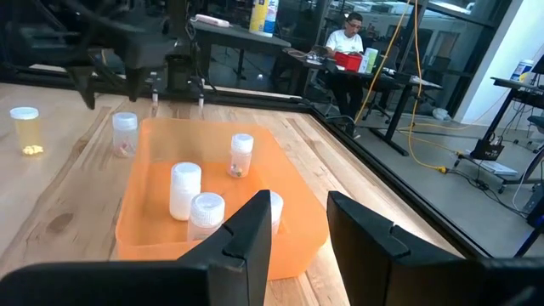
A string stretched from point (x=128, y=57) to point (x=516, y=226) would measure 9 ft.
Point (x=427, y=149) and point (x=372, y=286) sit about 12 ft from each other.
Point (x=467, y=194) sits 8 ft from the camera.
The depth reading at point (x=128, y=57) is 1 ft.
